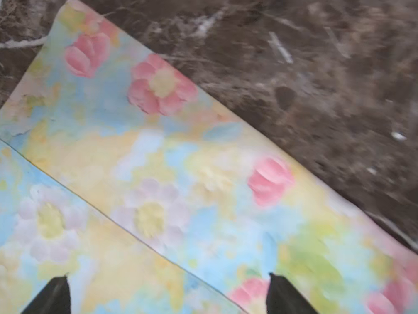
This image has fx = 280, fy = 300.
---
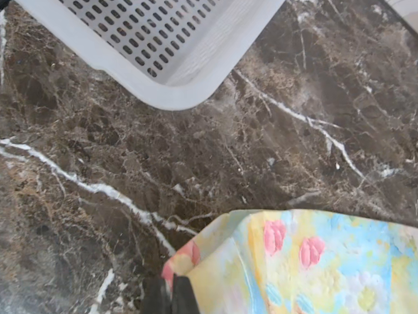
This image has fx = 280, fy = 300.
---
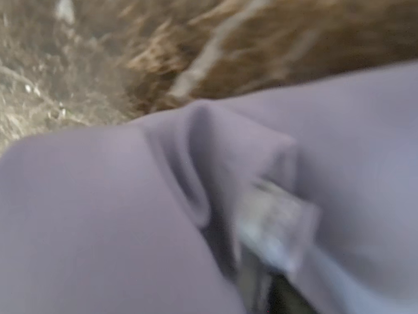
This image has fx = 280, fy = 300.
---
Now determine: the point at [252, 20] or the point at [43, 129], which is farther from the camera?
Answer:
the point at [43, 129]
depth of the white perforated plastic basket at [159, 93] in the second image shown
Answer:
164 mm
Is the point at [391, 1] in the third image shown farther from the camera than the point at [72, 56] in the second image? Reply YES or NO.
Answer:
NO
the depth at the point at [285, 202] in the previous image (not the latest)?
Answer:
312 mm
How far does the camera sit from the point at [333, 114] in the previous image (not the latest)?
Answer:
348 mm
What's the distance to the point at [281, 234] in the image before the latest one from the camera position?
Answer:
286 mm
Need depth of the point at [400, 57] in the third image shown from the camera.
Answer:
76 mm
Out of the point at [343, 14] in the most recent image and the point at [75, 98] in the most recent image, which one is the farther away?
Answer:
the point at [75, 98] in the most recent image
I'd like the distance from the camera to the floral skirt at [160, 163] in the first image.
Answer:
203 mm
